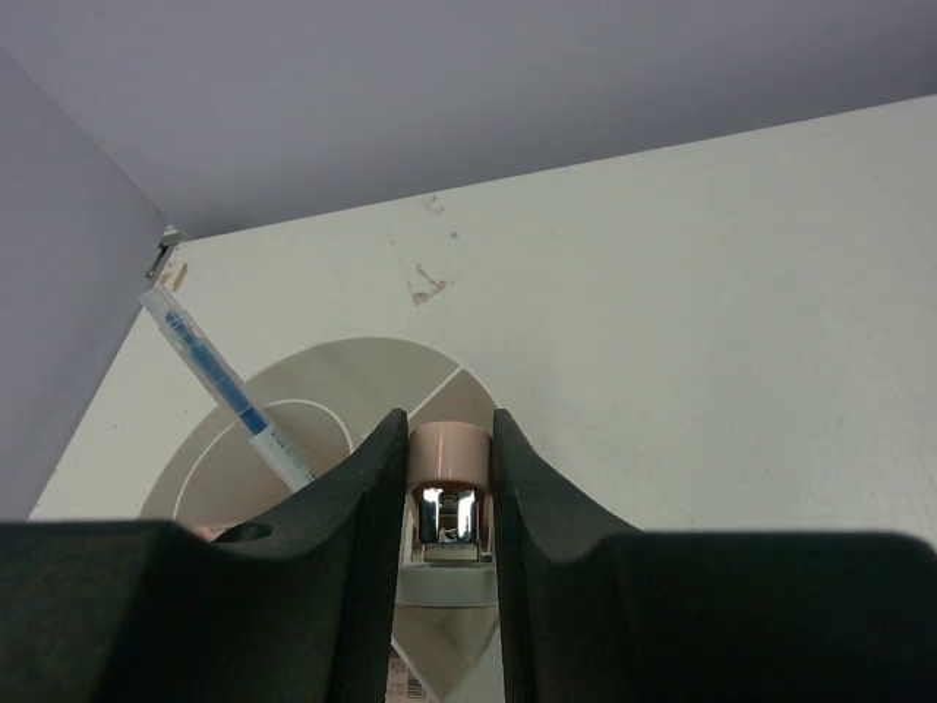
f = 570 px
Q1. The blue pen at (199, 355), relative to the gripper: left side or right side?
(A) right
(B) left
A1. B

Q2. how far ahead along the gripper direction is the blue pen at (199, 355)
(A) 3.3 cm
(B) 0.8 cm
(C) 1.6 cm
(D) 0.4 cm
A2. A

